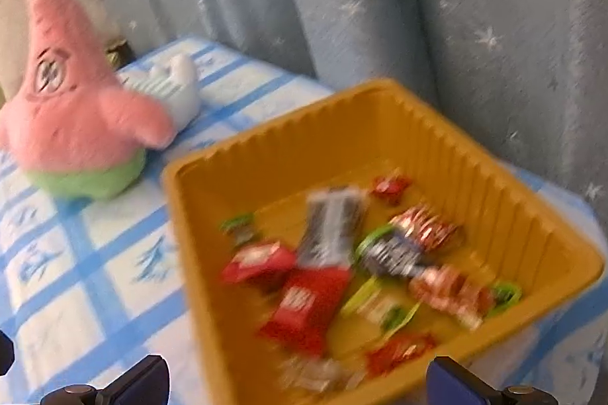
To guard the red candy at column 311, row 300 against a sideways collision with the pink plush starfish, on which side of the red candy at column 311, row 300 should a bumper go, right or left?

left

If you pan a magnifier downward starting at the photo's top edge, which of the pink plush starfish or the red candy at column 311, row 300 does it pass over first?

the pink plush starfish

If the red candy at column 311, row 300 were shoved straight toward the pink plush starfish, which way would it slide in the camera's view, right or left?

left

In standard image coordinates, where y grows downward, which of the red candy at column 311, row 300 or the pink plush starfish has the smaller y value?

the pink plush starfish

